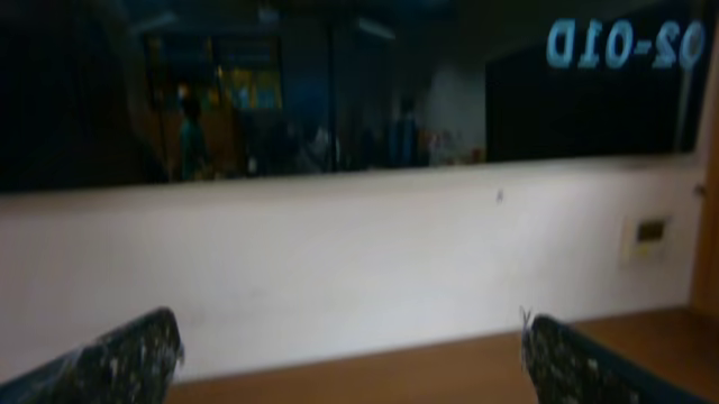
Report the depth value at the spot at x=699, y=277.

959 mm

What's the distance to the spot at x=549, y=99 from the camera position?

808 mm

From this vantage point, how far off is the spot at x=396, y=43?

717 mm

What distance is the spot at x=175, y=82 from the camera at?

649 mm

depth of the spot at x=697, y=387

701 mm

